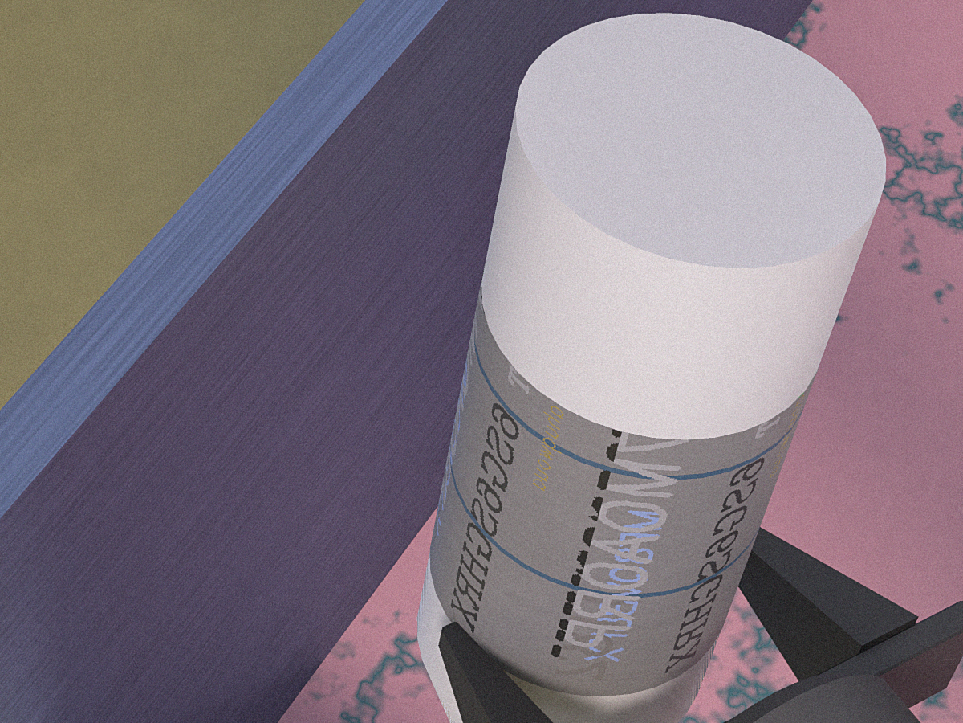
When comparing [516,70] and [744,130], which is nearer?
[744,130]

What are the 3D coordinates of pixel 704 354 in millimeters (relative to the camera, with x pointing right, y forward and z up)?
(35, 344, 1)

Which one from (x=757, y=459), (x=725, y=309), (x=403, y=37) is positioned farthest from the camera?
(x=403, y=37)

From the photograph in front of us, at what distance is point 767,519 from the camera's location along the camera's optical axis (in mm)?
842

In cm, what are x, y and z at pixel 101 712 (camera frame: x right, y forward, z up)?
(-11.2, 64.8, -10.3)

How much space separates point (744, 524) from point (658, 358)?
57mm

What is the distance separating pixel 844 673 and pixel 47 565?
24.2 cm

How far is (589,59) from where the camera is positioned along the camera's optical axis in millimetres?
358

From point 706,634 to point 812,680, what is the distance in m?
0.030

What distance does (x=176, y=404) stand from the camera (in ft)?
1.955

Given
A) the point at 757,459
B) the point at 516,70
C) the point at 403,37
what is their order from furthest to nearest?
the point at 516,70 > the point at 403,37 > the point at 757,459

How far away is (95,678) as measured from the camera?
633 millimetres

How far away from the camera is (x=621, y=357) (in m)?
0.347

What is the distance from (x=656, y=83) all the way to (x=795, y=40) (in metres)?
0.638

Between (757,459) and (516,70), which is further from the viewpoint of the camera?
(516,70)

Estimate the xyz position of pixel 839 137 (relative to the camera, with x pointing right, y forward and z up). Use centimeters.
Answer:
(5.8, 35.3, 3.6)

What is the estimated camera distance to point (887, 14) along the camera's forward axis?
3.231ft

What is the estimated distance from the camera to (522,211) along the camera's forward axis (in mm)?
346

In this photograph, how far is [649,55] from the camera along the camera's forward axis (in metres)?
0.361

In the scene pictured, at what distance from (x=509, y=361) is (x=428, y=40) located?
0.283 meters

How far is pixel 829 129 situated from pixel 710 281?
4.0 centimetres

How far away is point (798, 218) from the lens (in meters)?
0.339
